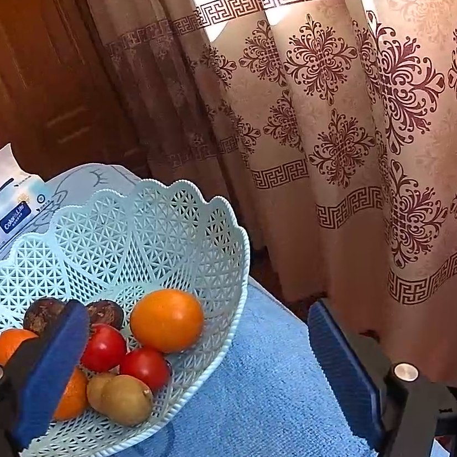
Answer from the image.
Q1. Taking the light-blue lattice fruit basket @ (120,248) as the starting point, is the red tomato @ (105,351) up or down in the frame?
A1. down

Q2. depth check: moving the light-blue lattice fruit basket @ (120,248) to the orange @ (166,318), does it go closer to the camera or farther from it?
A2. closer

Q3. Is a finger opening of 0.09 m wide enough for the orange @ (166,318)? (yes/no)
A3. yes

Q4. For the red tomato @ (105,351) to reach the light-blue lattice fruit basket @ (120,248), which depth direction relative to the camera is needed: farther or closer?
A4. farther

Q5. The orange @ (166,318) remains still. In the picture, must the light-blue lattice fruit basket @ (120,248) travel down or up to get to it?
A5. down

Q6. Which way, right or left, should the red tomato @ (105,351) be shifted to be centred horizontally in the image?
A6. right

